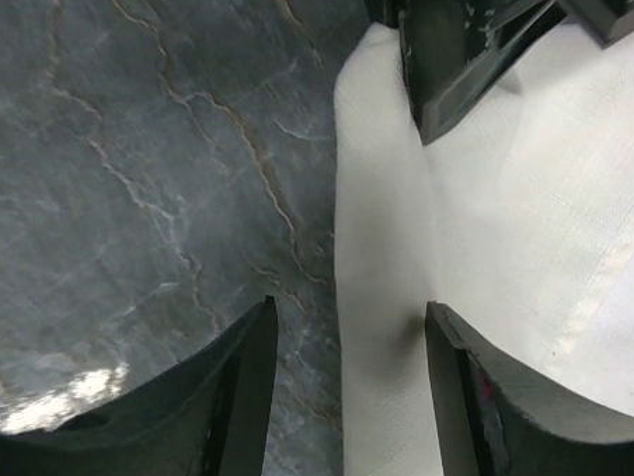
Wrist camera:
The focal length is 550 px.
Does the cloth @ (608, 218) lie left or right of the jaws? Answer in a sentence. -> Relative to the end effector, the cloth @ (608, 218) falls on the right.
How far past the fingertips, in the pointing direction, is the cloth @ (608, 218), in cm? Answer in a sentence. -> The forward distance from the fingertips along the gripper's axis to the cloth @ (608, 218) is 5.7cm.
